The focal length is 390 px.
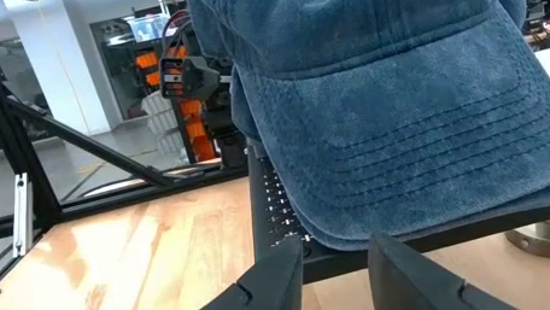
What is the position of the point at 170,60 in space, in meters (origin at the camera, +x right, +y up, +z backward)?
(-0.147, 0.133, -0.573)

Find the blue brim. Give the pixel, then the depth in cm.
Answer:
[438, 144], 20.2 cm

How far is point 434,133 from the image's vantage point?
0.20 m

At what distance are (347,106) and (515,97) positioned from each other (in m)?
0.09

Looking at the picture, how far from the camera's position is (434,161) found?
0.20 metres

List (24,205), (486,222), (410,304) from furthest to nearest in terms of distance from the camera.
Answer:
(24,205)
(486,222)
(410,304)

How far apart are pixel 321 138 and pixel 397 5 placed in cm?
8.3

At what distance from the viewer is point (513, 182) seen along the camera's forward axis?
192 millimetres

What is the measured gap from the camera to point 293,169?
0.699ft

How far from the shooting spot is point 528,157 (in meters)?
0.19

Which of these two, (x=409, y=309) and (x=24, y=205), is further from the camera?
(x=24, y=205)

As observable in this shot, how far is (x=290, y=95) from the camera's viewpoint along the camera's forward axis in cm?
22.3

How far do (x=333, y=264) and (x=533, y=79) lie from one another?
15.0 cm

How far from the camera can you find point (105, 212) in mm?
741

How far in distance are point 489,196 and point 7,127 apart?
76.5cm

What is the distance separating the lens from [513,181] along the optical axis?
0.19 metres

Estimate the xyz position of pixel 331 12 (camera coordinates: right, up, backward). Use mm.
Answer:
(30, 76, -212)

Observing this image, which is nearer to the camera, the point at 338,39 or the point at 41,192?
the point at 338,39
